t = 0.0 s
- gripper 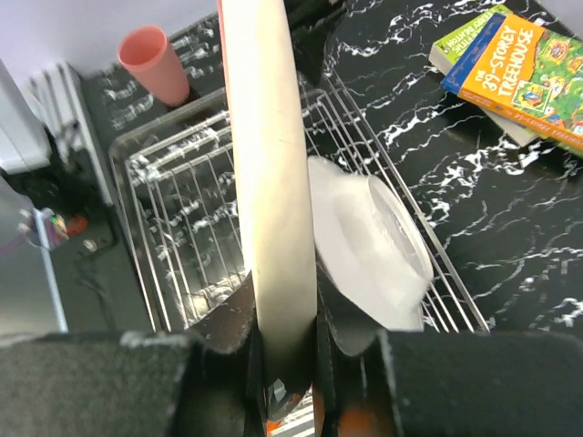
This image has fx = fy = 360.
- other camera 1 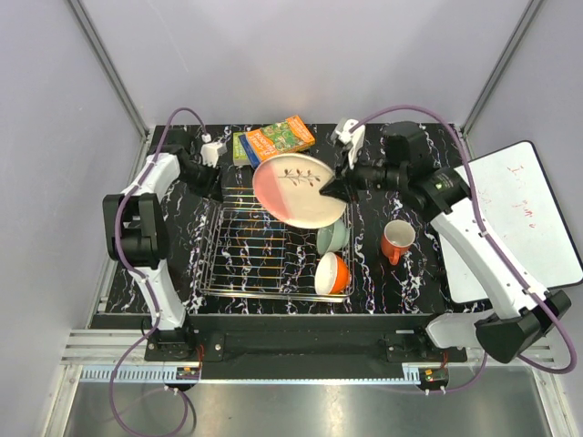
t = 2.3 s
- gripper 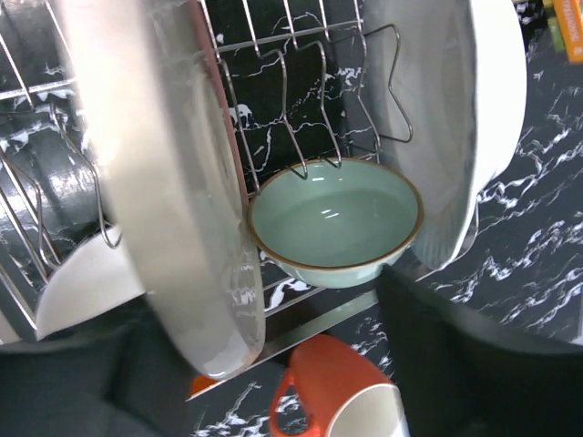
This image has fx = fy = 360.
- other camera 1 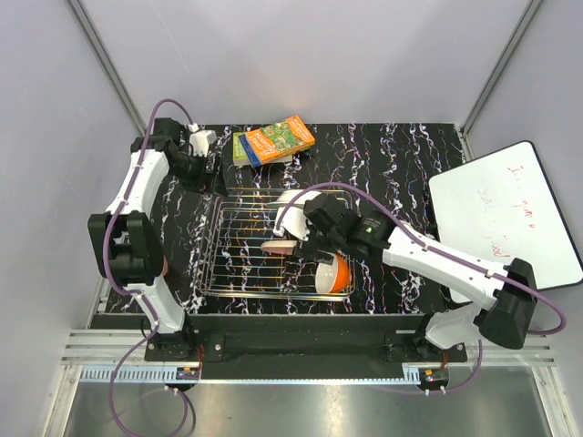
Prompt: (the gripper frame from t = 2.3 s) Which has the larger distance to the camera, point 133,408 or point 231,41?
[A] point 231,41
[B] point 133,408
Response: [A]

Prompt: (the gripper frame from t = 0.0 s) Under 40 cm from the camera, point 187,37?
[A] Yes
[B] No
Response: [B]

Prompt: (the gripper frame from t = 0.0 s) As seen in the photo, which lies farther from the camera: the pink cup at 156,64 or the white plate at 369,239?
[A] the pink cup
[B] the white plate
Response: [A]

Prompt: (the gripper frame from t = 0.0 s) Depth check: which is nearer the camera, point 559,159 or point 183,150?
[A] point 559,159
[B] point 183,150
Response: [A]

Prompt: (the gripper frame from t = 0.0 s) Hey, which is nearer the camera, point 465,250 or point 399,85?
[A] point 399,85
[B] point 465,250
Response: [B]

